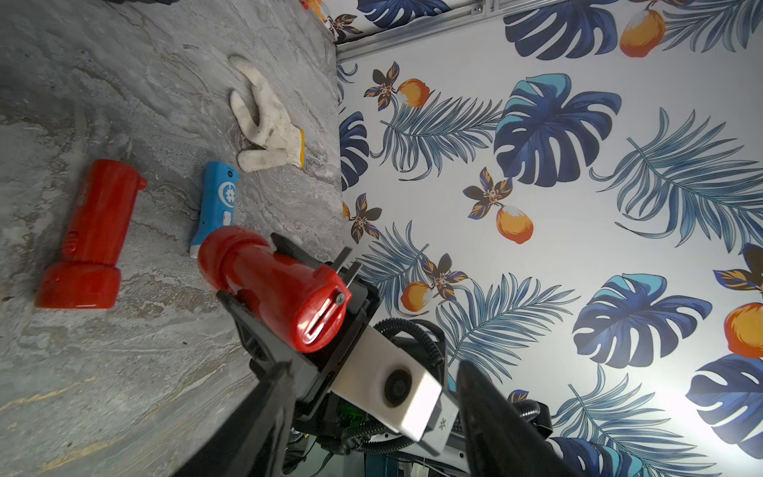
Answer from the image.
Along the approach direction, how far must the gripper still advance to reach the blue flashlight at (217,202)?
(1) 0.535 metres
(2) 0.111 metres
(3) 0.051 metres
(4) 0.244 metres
(4) 0.244 metres

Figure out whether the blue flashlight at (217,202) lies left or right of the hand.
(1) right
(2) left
(2) left

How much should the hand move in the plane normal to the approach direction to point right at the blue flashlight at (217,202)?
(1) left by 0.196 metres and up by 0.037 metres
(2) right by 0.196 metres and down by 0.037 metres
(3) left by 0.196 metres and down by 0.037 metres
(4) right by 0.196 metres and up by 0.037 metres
(3) left by 0.196 metres and down by 0.037 metres

